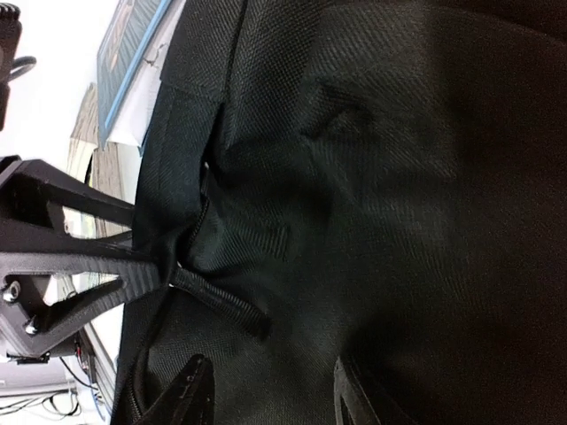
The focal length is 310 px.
Compute the depth of pixel x=173, y=390 in camera coordinates. Report lengths in centimetres.
Approximately 6.5 centimeters.
How distant is pixel x=255, y=291 from pixel x=143, y=302 in centimetres?
My estimate is 5.9 centimeters.
What's the depth to pixel x=374, y=282 in centimetres?
Looks like 8.3 centimeters.
What's the 3D distance pixel x=456, y=391 to pixel x=173, y=390 in centimetres?
Roughly 7.7 centimeters.
Distance of pixel x=255, y=291 from the lens in centimetres?
About 10.9 centimeters.
Depth reading at pixel x=143, y=302 in centimetres?
That's 12.9 centimeters.
Tell me if pixel x=441, y=312 is beyond 4.9 centimeters from the camera.
yes
Please determine whether pixel x=456, y=391 is closer to the camera than pixel x=51, y=34.
yes
